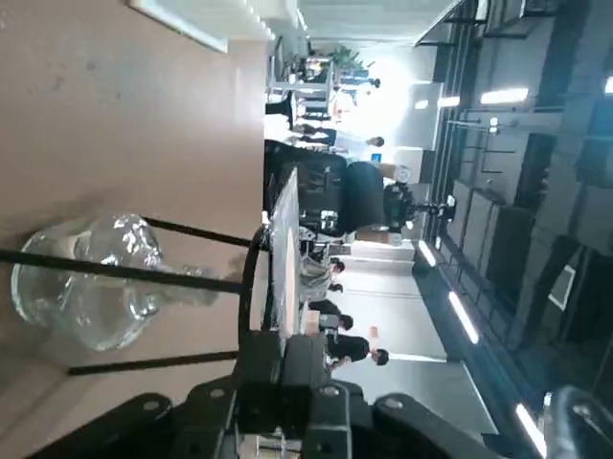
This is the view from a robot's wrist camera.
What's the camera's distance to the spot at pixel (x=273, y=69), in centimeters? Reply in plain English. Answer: The spot at pixel (x=273, y=69) has a depth from the camera of 427.5 cm.
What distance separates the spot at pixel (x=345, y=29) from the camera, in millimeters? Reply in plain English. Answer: Along the camera's viewing axis, the spot at pixel (x=345, y=29) is 5659 mm out.
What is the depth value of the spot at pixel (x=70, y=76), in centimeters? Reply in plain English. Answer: Measured from the camera, the spot at pixel (x=70, y=76) is 21.8 cm away.
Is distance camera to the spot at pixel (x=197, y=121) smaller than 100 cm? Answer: yes
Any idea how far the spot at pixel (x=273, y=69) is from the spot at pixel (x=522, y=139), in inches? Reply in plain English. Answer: distance from the spot at pixel (x=273, y=69) to the spot at pixel (x=522, y=139) is roughly 122.5 in
